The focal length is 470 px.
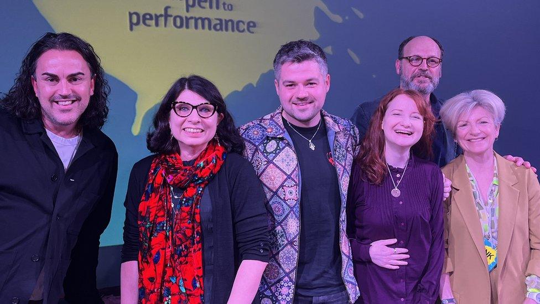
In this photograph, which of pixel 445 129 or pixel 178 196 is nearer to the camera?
pixel 178 196

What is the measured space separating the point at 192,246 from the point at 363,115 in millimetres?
1668

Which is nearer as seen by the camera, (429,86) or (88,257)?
(88,257)

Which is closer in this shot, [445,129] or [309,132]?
[309,132]

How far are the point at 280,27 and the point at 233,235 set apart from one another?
98.4 inches

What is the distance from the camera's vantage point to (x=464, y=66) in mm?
4609

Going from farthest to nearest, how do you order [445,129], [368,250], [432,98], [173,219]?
[432,98] > [445,129] > [368,250] > [173,219]

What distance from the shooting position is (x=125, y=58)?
350 centimetres

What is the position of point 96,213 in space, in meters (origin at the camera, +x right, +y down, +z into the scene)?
(-0.86, 0.30, 2.35)

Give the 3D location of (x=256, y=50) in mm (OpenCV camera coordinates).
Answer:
(-107, -835, 3912)

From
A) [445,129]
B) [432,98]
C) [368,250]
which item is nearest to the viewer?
[368,250]

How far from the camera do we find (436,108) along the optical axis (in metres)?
3.29

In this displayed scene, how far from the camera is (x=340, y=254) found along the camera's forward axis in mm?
2217

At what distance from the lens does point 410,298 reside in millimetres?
2207

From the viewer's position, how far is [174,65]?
3.65m

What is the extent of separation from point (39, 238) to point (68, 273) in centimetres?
38

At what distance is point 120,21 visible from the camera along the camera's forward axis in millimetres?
3465

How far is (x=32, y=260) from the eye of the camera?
2018 mm

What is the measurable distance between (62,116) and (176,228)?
792 mm

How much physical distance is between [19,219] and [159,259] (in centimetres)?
68

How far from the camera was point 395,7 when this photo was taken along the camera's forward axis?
4355 millimetres

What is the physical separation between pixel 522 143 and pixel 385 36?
181cm

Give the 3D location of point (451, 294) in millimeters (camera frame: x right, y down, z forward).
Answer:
(925, 728, 2420)
